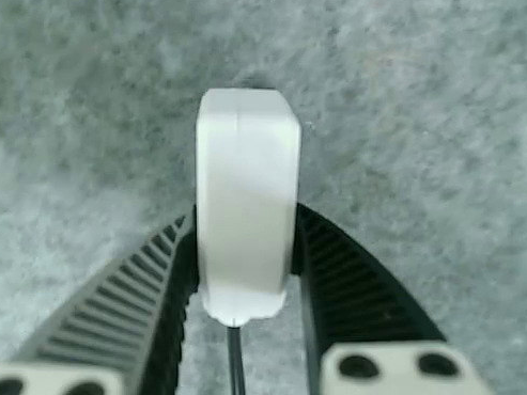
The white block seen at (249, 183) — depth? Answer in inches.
~4.1 inches
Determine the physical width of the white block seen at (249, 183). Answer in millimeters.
~22 millimeters
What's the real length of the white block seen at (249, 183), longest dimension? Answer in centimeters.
~5.5 centimeters
